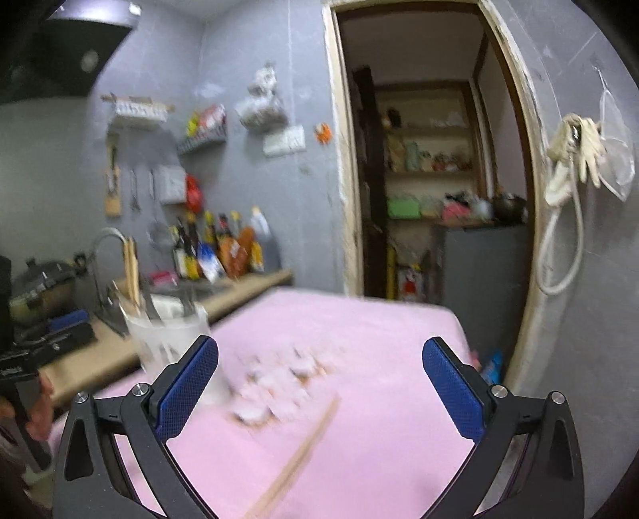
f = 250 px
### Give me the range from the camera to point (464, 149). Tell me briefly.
Point (464, 149) sits 163 cm from the camera.

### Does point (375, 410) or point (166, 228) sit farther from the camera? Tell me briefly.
Looking at point (375, 410) and point (166, 228), the one further back is point (166, 228).

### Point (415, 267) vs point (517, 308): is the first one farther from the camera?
Yep

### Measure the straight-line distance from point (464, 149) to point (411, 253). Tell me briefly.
Point (464, 149) and point (411, 253) are 104 cm apart.

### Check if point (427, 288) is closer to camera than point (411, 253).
Yep

